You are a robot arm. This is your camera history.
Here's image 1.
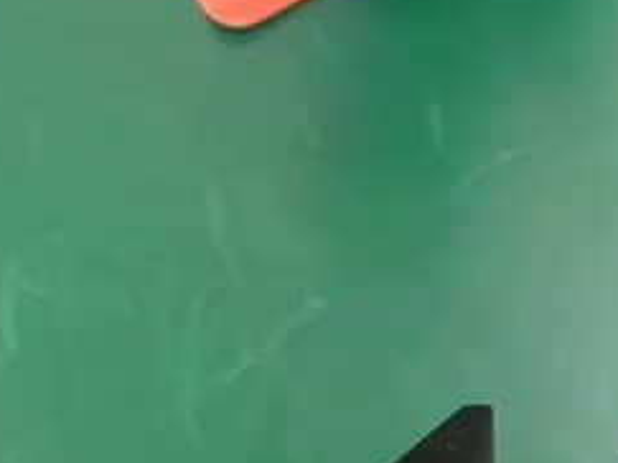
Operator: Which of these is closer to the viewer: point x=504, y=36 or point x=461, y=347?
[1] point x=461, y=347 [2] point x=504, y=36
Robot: 1
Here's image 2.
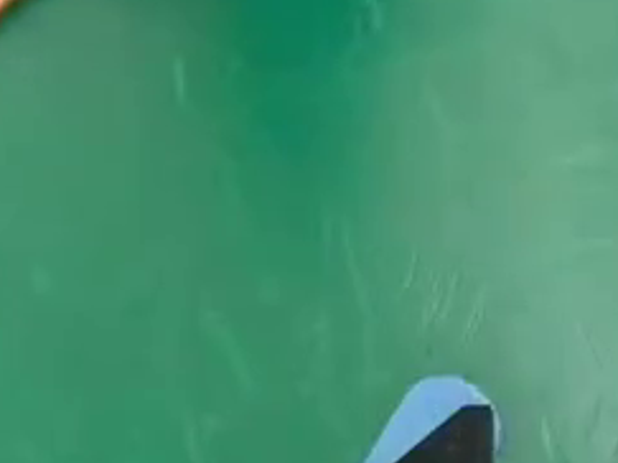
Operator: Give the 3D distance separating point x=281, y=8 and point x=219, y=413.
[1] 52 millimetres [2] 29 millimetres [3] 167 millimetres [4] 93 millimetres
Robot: 4
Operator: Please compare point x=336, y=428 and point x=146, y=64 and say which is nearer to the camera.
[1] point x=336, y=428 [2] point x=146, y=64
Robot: 1
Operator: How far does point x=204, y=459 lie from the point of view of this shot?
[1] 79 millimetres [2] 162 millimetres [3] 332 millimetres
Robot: 2
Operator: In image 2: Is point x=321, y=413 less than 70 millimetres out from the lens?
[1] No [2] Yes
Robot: 1
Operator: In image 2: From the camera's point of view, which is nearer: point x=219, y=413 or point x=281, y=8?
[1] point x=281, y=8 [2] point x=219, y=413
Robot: 2
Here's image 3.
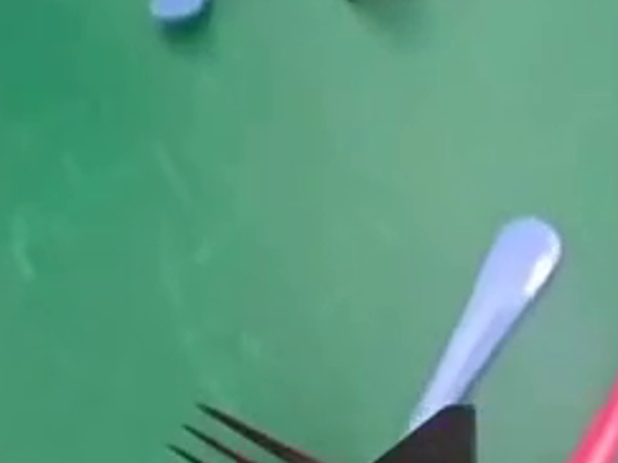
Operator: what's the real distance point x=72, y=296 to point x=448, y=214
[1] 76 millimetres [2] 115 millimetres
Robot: 2
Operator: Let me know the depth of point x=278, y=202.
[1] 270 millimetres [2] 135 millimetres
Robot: 1
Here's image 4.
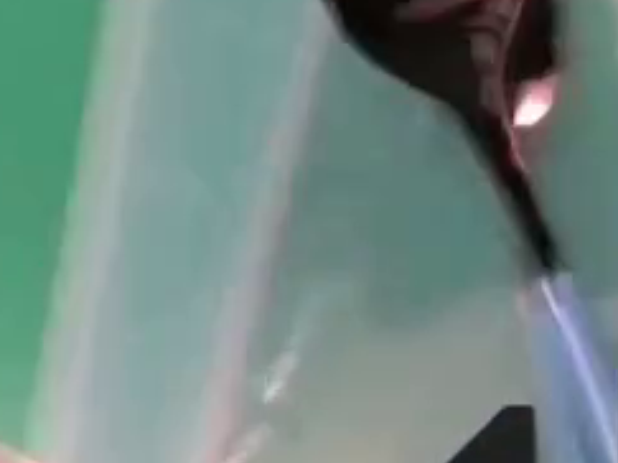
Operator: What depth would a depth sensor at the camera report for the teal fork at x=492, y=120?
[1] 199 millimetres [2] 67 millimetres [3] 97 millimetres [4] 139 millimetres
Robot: 4
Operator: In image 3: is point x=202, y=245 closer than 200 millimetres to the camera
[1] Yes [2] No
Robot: 2
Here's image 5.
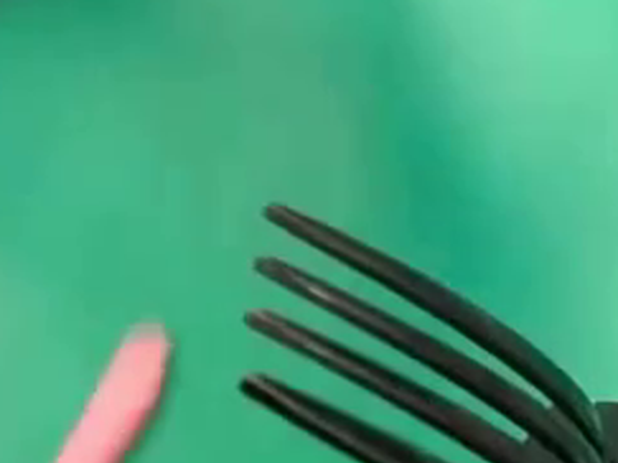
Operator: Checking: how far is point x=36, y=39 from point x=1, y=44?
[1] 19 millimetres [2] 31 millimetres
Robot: 1
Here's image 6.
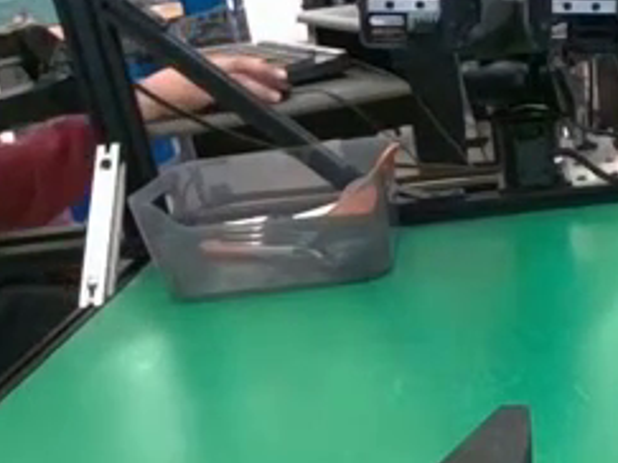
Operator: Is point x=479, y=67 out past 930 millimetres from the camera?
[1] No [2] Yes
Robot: 1
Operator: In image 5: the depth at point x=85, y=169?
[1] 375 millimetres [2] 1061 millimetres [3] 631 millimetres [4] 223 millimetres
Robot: 1
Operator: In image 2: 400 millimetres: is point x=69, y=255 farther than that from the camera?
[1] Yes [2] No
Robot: 2
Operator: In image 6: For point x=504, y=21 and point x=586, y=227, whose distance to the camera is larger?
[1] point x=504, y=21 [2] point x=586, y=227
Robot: 2
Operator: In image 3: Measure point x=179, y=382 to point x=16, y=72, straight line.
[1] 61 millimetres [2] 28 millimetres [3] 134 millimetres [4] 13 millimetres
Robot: 3
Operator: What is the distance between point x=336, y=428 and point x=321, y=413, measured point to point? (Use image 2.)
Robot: 4 millimetres
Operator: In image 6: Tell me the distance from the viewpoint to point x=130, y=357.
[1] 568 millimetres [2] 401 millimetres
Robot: 1
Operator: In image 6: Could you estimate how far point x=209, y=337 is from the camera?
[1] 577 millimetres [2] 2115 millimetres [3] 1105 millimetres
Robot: 1
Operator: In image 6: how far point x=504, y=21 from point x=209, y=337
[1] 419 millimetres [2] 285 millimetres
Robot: 2
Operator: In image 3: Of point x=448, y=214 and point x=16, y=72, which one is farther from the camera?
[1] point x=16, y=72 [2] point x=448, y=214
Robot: 1
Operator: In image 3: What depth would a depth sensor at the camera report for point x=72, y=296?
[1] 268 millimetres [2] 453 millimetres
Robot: 1
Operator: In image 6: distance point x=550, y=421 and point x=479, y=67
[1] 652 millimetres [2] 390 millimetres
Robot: 2
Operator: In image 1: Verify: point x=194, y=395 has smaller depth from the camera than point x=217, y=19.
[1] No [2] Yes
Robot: 2
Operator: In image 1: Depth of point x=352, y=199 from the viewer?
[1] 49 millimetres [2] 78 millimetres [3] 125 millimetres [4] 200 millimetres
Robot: 4
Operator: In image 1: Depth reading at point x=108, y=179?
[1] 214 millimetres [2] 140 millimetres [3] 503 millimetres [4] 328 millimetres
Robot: 1
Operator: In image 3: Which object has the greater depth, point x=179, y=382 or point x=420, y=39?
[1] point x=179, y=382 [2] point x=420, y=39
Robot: 2
